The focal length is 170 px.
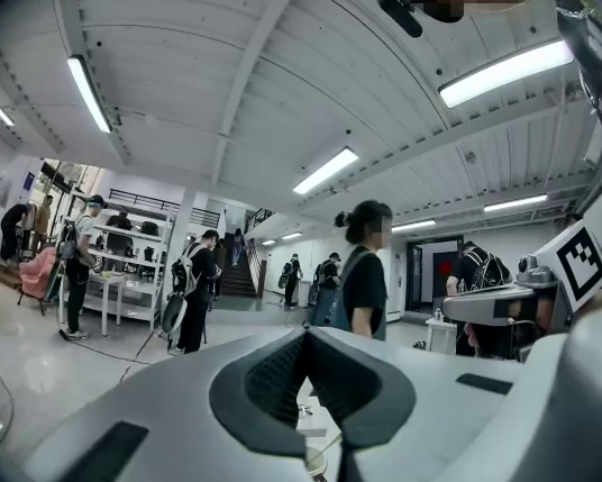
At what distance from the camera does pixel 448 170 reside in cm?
198.4

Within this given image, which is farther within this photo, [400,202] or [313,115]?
[400,202]

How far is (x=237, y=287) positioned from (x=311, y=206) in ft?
10.12

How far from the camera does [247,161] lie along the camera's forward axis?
257.3cm

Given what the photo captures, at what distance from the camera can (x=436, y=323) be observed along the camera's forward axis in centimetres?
146.1

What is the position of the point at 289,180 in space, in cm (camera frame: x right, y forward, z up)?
(-22.1, 305.0, 113.6)

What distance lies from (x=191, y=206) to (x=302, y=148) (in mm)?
2345

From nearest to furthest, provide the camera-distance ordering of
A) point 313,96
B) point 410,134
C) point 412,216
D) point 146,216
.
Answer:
point 313,96, point 410,134, point 146,216, point 412,216

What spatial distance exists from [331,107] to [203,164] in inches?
95.18

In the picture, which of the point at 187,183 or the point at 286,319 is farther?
the point at 286,319

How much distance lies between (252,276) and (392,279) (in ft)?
13.47

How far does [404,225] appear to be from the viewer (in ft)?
10.88

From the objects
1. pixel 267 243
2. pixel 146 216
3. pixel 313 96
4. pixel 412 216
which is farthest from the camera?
pixel 267 243

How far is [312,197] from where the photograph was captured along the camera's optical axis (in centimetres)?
355.0

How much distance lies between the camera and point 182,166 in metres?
2.76

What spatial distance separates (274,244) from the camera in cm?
531.8

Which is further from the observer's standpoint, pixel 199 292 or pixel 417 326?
pixel 417 326

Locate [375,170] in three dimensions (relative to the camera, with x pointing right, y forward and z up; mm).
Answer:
(1079, 2229, 1034)

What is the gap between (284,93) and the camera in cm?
139.8

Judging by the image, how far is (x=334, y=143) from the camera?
2.03 metres

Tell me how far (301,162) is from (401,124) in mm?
1500

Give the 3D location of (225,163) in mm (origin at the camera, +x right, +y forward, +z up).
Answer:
(-1317, 2658, 1355)

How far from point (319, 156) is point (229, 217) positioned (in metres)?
3.84
